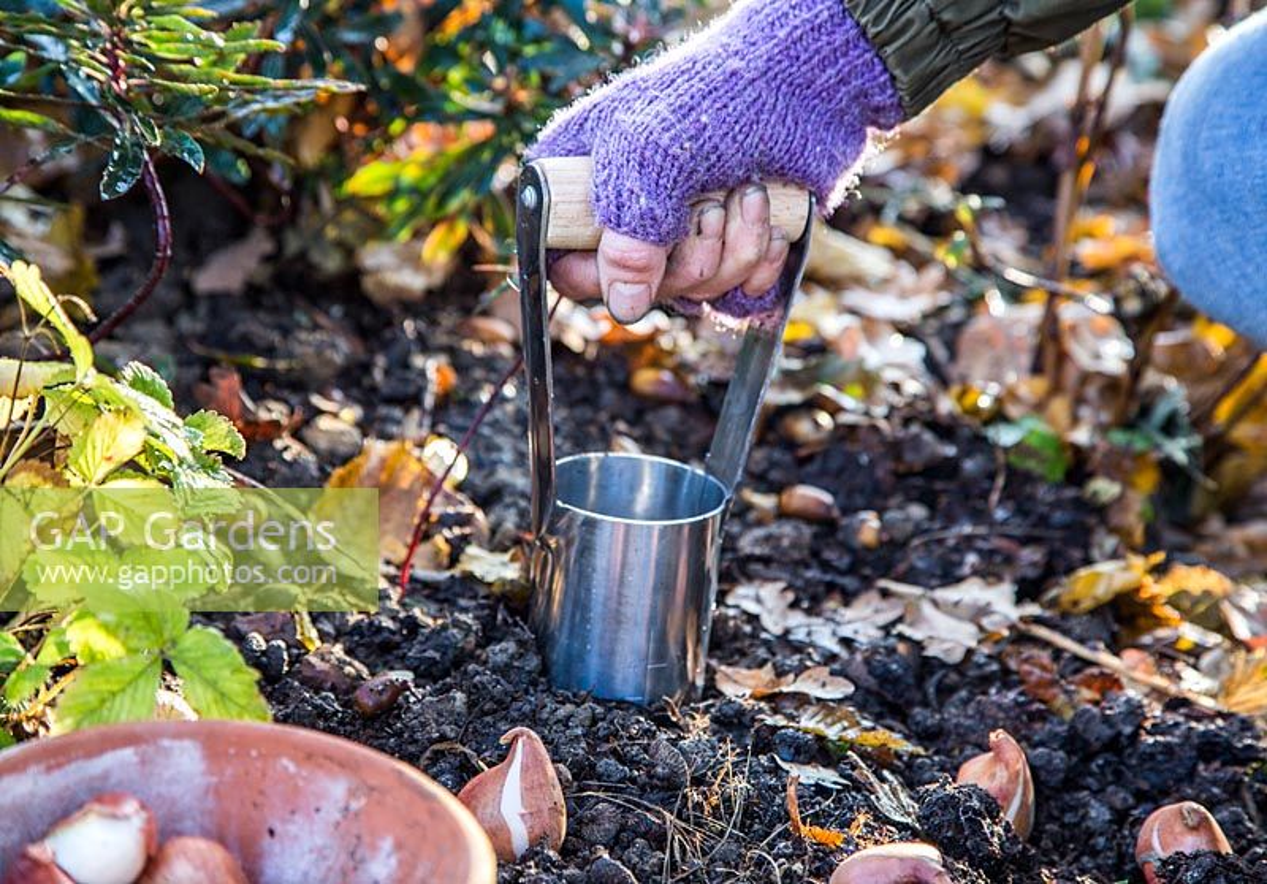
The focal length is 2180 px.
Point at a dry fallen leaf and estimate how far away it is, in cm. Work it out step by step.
Pixel: (955, 613)
Edge pixels: (903, 617), (1038, 609)
Apparent size = √((1038 − 903)² + (617 − 609)²) = 135 px
Real size ≈ 6.2 cm
Depth = focal length × real size / apparent size = 2180 × 6.2 / 135 = 100.1 cm
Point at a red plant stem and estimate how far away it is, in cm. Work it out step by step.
Pixel: (458, 455)
Edge pixels: (401, 591), (556, 300)
Apparent size = √((556 − 401)² + (591 − 300)²) = 330 px
Real size ≈ 14.0 cm
Depth = focal length × real size / apparent size = 2180 × 14.0 / 330 = 92.5 cm
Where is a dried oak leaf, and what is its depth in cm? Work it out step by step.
Pixel: (399, 496)
Edge pixels: (365, 445), (444, 563)
Apparent size = √((444 − 365)² + (563 − 445)²) = 142 px
Real size ≈ 6.3 cm
Depth = focal length × real size / apparent size = 2180 × 6.3 / 142 = 96.7 cm
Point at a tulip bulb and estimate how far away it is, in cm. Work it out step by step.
Pixel: (518, 799)
Edge pixels: (517, 859), (520, 727)
Apparent size = √((520 − 517)² + (859 − 727)²) = 132 px
Real size ≈ 4.6 cm
Depth = focal length × real size / apparent size = 2180 × 4.6 / 132 = 76.0 cm
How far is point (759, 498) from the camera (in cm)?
110.1
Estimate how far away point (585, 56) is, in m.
1.07
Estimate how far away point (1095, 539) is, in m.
1.11
